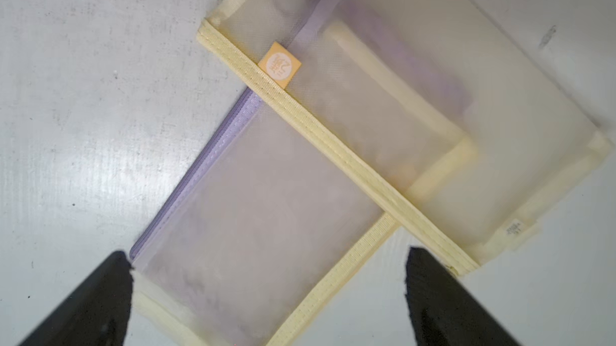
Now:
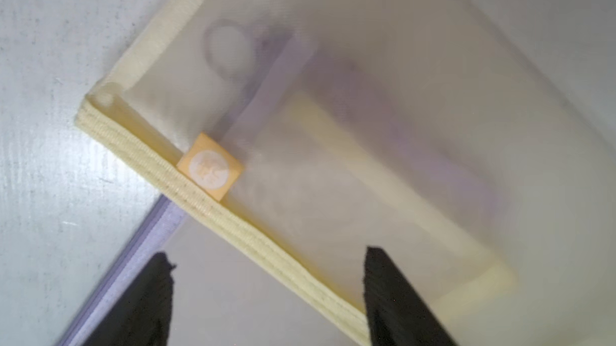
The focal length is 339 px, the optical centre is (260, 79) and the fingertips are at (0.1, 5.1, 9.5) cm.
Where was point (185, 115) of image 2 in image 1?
[262, 36]
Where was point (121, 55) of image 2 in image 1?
[221, 0]
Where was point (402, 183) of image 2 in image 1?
[401, 80]
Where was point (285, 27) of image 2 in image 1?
out of view
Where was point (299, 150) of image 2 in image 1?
[335, 57]
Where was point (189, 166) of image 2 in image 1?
[266, 64]
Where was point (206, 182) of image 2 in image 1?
[276, 75]
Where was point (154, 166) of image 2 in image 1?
[243, 64]
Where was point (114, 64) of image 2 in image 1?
[219, 4]
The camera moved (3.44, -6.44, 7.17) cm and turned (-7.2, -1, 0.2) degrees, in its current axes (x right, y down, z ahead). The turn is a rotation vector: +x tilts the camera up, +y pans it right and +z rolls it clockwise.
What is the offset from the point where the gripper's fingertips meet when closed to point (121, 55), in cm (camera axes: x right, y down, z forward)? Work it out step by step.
Same point in image 1: (221, 0)
Lens distortion: small
Corrected for the turn = (221, 0) rotated by (7.2, 1, -0.2) degrees = (225, -46)
Shift in x = 225 - 121 = 104 px
Pixels from centre = 225 - 260 = -35 px
Depth = (focal length × move right - pixels from centre × move ahead) / shift = (339 × 3.44 - (-35) × 7.17) / 104 = (1166.16 - (-250.95)) / 104 = 1417.11 / 104 = 13.6 cm
Right of the camera = (x - centre x) × depth / focal length = (121 - 260) × 13.6 / 339 = -5.6 cm
Down from the camera = (y - centre y) × depth / focal length = (55 - 79) × 13.6 / 339 = -1.0 cm
From the fingertips = (right, down, depth) - fingertips = (-5.6, -1.0, 13.6) - (0.1, 5.1, 9.5) = (-5.7, -6.1, 4.1) cm
If I closed now, would that point be between the fingertips? no
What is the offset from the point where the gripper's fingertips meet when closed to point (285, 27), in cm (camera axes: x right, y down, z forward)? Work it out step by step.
Same point in image 1: out of view, so can't triangulate
Depth ≈ 13.1 cm
Right of the camera = (x - centre x) × depth / focal length = (285 - 260) × 13.1 / 339 = 1.0 cm
Down from the camera = (y - centre y) × depth / focal length = (27 - 79) × 13.1 / 339 = -2.0 cm
From the fingertips = (right, down, depth) - fingertips = (1.0, -2.0, 13.1) - (0.1, 5.1, 9.5) = (0.9, -7.1, 3.6) cm
If I closed now, would that point be between the fingertips? no
